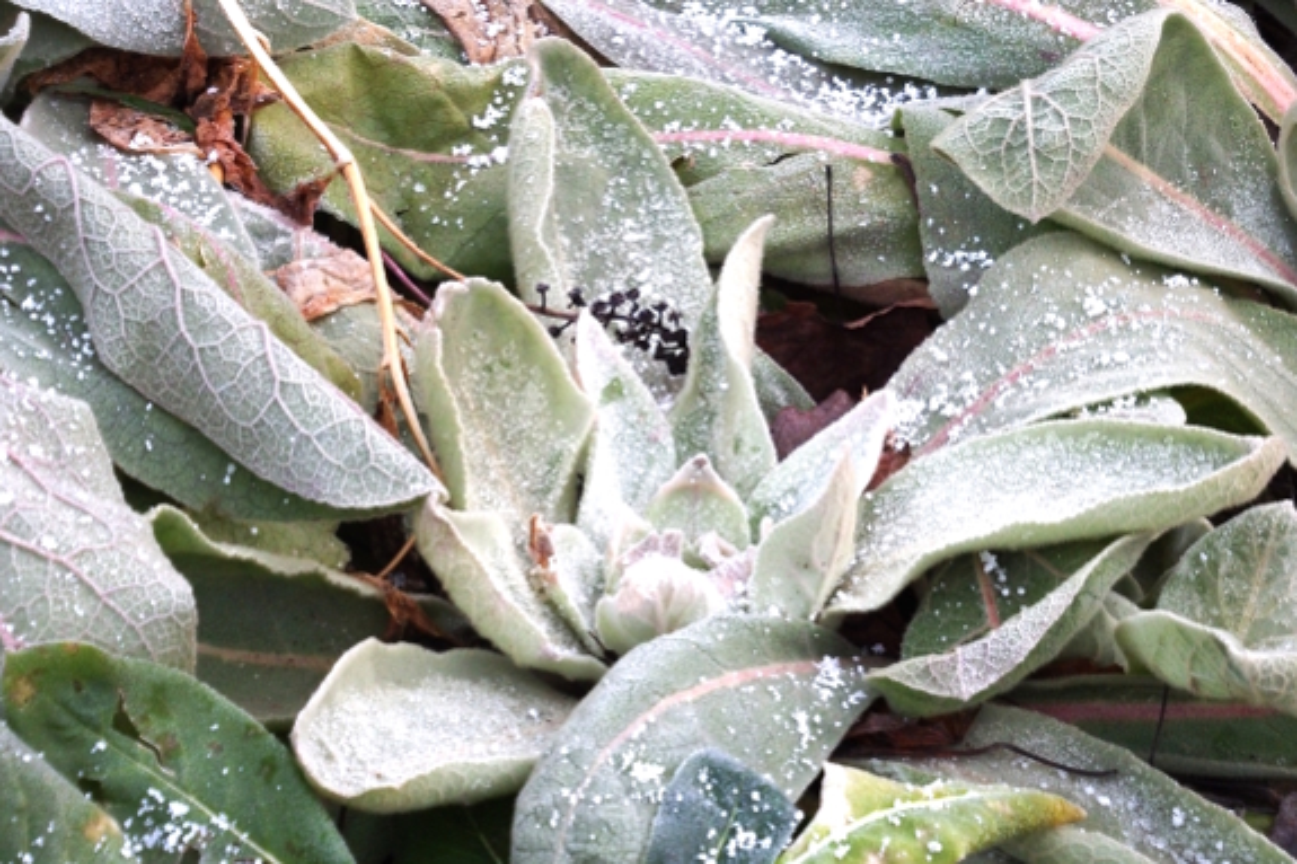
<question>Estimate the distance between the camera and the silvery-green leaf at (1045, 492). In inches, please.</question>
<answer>20.8in</answer>
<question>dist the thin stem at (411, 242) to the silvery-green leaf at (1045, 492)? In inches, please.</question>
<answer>7.5in</answer>
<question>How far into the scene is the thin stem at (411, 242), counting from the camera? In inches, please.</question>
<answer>24.2in</answer>
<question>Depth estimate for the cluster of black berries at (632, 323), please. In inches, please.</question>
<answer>23.0in</answer>
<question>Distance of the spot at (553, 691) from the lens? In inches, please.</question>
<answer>20.9in</answer>
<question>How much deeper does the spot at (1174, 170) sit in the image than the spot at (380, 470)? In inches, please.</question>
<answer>4.3in</answer>
